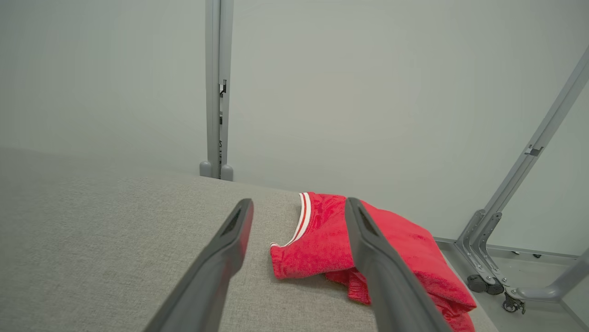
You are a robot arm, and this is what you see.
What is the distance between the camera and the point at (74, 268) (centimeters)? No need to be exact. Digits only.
22
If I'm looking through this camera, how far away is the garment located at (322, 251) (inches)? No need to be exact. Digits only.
10
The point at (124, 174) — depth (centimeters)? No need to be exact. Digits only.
39
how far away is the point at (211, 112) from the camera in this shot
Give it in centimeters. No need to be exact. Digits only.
69
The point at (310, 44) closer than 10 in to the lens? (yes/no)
No
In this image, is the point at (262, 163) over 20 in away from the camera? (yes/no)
Yes
